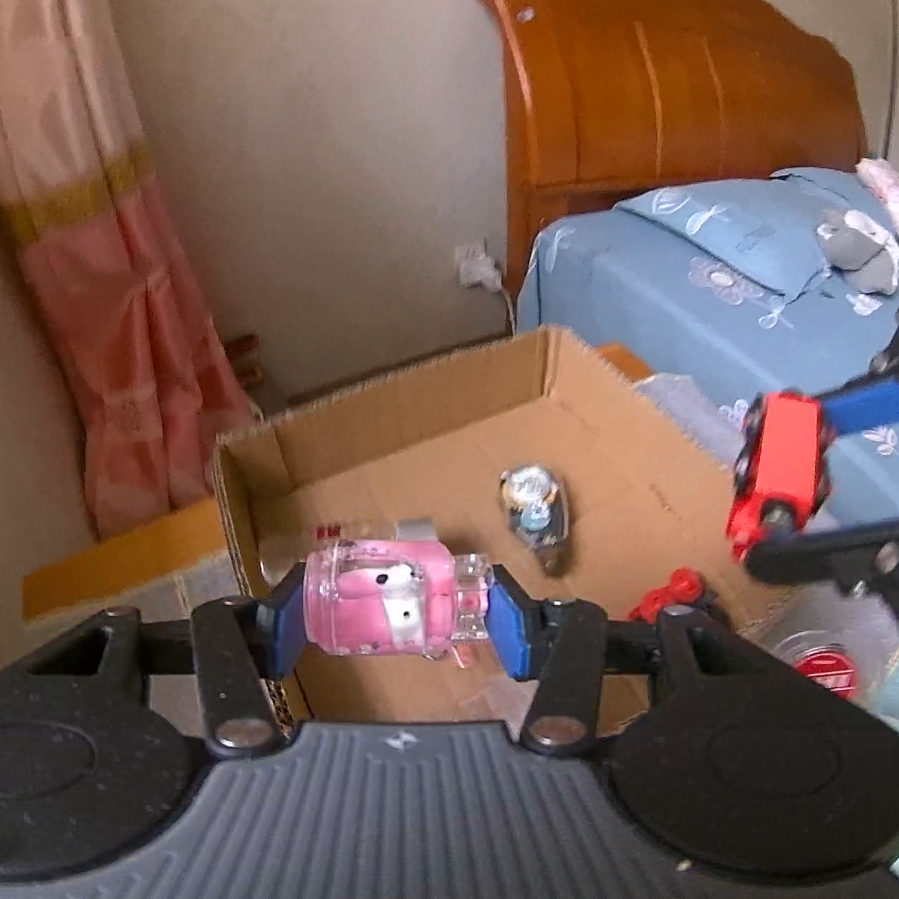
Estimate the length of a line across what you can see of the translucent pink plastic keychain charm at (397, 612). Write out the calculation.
Actual span ≈ 3.0 cm
Edges: (397, 541), (397, 653)
Span in the image = 653 − 541 = 112 px
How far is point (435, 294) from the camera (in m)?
1.233
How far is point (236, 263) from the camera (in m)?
0.994
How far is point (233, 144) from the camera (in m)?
0.844
